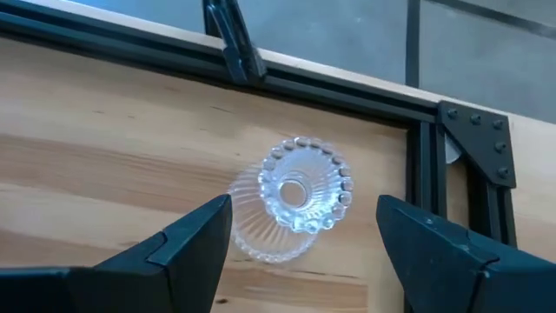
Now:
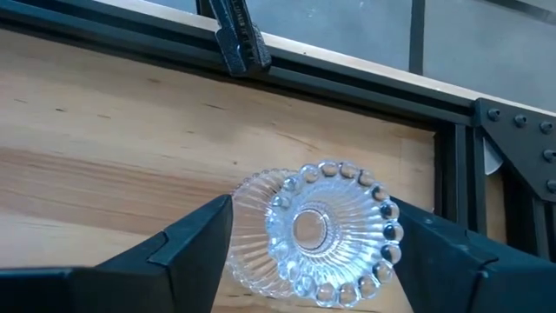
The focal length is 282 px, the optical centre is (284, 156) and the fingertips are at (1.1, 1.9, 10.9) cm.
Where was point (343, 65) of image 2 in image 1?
[329, 75]
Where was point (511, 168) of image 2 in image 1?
[469, 158]
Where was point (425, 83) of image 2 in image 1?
[397, 89]
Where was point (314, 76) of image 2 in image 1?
[304, 84]
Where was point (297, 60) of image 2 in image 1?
[290, 71]
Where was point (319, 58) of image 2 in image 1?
[309, 70]
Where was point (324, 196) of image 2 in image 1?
[303, 165]
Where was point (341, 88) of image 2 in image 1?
[327, 93]
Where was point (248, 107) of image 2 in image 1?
[249, 109]
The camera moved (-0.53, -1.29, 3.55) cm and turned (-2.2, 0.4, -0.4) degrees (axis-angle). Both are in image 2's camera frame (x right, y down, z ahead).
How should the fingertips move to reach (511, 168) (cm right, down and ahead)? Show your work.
In image 1: (469, 158)
Lens distortion: small
Corrected for the turn = (469, 158) rotated by (2.2, -0.4, 0.4) degrees = (466, 148)
Shift in x = 466 − 511 = -45 px
Pixels from centre = 466 − 284 = 182 px
Depth = (focal length × move right − pixels from centre × move ahead) ÷ shift = (282 × (-0.53) − 182 × 3.55) ÷ (-45) = (-149.46 − 646.1) ÷ (-45) = -795.56 ÷ (-45) = 17.7 cm
Right of the camera ≈ 14.5 cm
Down from the camera ≈ 0.8 cm
From the fingertips = (right, down, depth) − fingertips = (14.5, 0.8, 17.7) − (1.1, 1.9, 10.9) = (13.4, -1.1, 6.8) cm
Between the fingers? no
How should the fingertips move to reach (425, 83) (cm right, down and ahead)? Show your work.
In image 1: (397, 89)
Lens distortion: small
Corrected for the turn = (397, 89) rotated by (2.2, -0.4, 0.4) degrees = (396, 78)
Shift in x = 396 − 425 = -29 px
Pixels from centre = 396 − 284 = 112 px
Depth = (focal length × move right − pixels from centre × move ahead) ÷ shift = (282 × (-0.53) − 112 × 3.55) ÷ (-29) = (-149.46 − 397.6) ÷ (-29) = -547.06 ÷ (-29) = 18.9 cm
Right of the camera = (x − centre x) × depth ÷ focal length = (425 − 284) × 18.9 ÷ 282 = 9.4 cm
Down from the camera = (y − centre y) × depth ÷ focal length = (83 − 156) × 18.9 ÷ 282 = -4.9 cm
From the fingertips = (right, down, depth) − fingertips = (9.4, -4.9, 18.9) − (1.1, 1.9, 10.9) = (8.3, -6.8, 8.0) cm
Between the fingers? no
